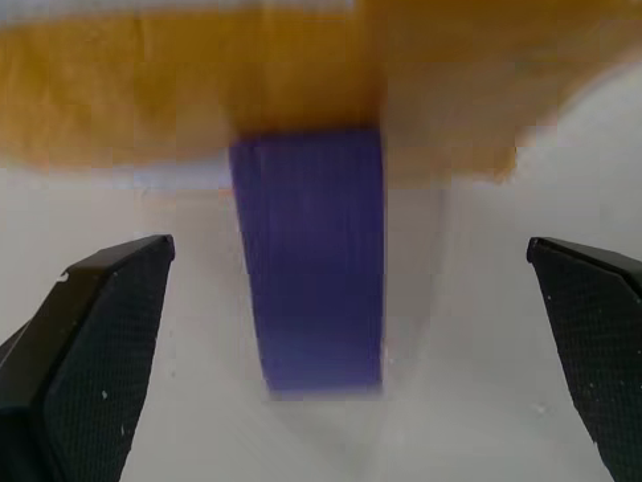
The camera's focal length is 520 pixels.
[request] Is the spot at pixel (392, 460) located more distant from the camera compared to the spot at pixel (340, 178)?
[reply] Yes
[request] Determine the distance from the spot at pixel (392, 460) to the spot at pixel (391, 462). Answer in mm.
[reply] Somewhere around 1 millimeter.
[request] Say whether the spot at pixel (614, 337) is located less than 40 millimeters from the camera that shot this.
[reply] No
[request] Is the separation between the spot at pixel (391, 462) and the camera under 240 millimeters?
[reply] Yes
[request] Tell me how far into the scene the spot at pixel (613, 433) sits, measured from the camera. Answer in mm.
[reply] 81 millimeters from the camera.
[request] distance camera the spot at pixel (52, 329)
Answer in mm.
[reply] 66 millimeters or so.
